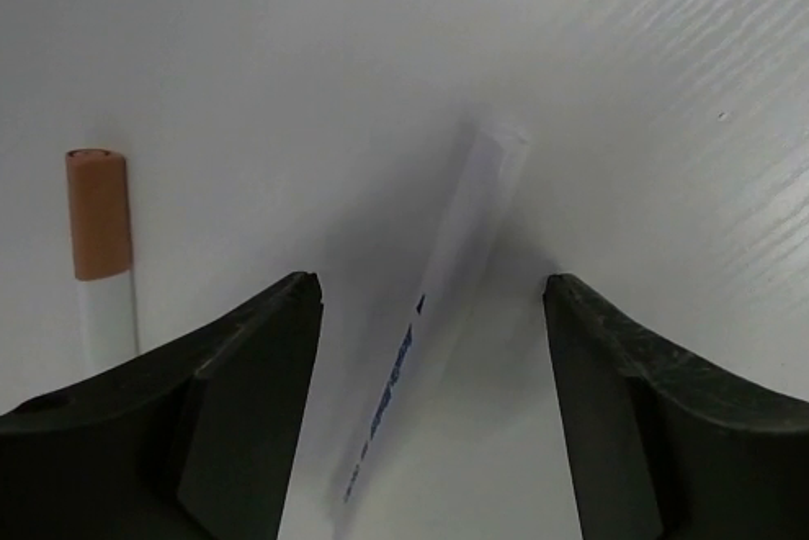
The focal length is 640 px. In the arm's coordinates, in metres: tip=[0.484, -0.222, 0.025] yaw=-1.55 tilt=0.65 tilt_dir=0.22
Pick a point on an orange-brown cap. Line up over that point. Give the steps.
Orange-brown cap: at (97, 172)
Where the gripper would land: (427, 284)
Error right in the picture ≈ -0.077 m
Error up in the picture ≈ 0.027 m
Picture right, in the arm's axes = (cos(yaw), sin(yaw)) = (cos(-1.55), sin(-1.55)) = (0.021, -1.000)
Picture up, in the arm's axes = (-sin(yaw), cos(yaw)) = (1.000, 0.021)
Move = error right × picture right + error up × picture up = -0.077 × (0.021, -1.000) + 0.027 × (1.000, 0.021) = (0.025, 0.078) m
Target = tip + move = (0.484, -0.222) + (0.025, 0.078) = (0.509, -0.144) m
Length of the move = √(0.025² + 0.078²) = 0.082 m
Lined up to begin with (within 0.02 m)? 0.082 ≥ 0.02, so no
